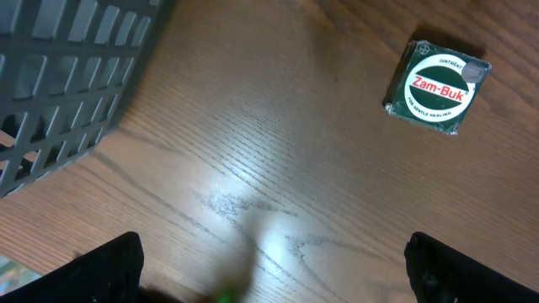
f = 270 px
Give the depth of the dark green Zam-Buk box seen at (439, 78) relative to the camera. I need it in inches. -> 8.9 inches.
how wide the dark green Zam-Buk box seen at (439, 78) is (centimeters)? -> 6.6 centimeters.
